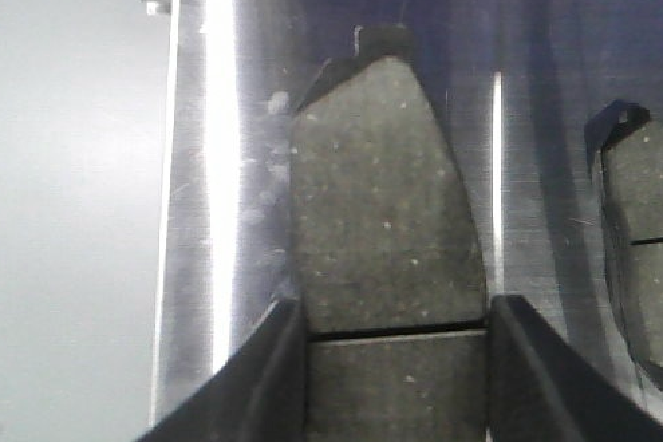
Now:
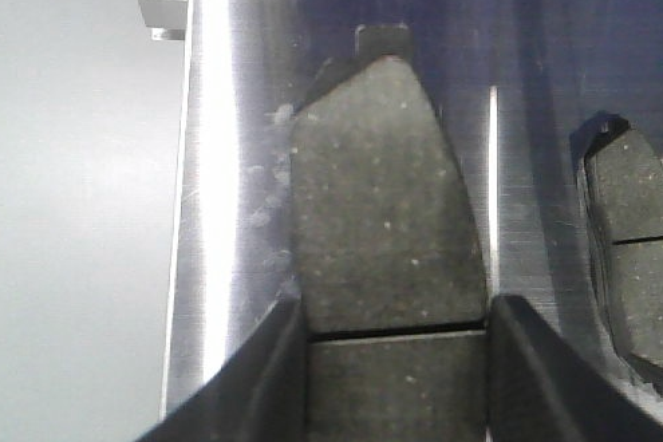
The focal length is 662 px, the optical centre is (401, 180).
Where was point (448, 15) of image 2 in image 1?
out of view
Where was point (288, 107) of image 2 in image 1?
[283, 96]
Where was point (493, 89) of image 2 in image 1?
[500, 75]
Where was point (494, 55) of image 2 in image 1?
[504, 38]
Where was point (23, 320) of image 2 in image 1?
[20, 300]
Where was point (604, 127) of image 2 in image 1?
[623, 118]
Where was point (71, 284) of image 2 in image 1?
[68, 264]
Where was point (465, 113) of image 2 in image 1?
[472, 101]
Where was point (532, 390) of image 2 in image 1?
on the gripper
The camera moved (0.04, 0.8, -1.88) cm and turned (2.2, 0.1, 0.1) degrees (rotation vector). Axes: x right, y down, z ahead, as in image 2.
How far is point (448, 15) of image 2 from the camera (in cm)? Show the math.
Match in image 1: out of view, so can't triangulate
Depth ~ 31.4 cm
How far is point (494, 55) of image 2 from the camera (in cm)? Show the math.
Match in image 1: (504, 38)
Lens distortion: small
With the camera's turn undone = (504, 38) rotated by (-2.2, -0.1, -0.1) degrees = (502, 64)
Shift in y = 64 - 55 = 9 px, too small to triangulate
Depth ~ 30.9 cm
